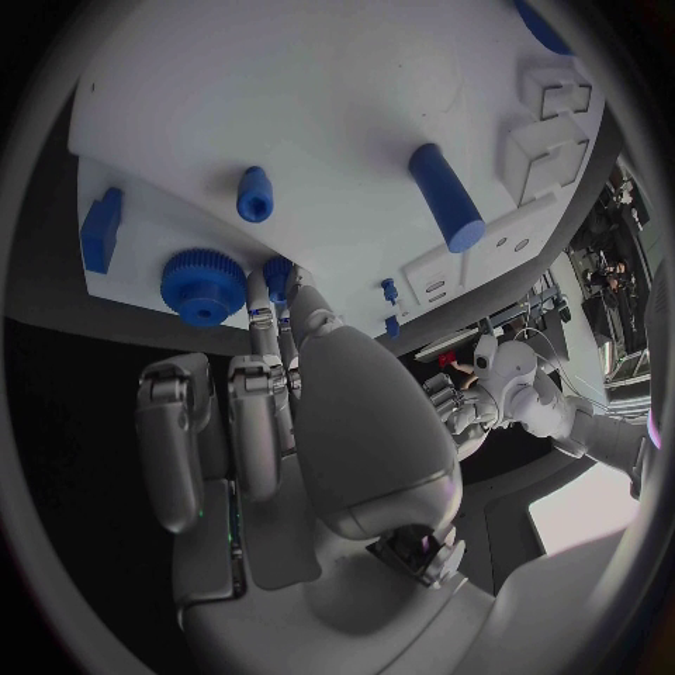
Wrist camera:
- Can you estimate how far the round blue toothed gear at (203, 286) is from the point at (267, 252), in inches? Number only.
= 1.8
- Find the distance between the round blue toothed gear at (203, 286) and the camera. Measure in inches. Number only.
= 3.9
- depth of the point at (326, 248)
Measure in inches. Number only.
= 4.2
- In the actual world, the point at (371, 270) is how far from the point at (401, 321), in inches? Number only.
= 6.8
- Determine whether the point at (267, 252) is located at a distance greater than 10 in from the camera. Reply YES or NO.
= NO
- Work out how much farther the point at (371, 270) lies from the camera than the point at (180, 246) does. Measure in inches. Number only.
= 2.9
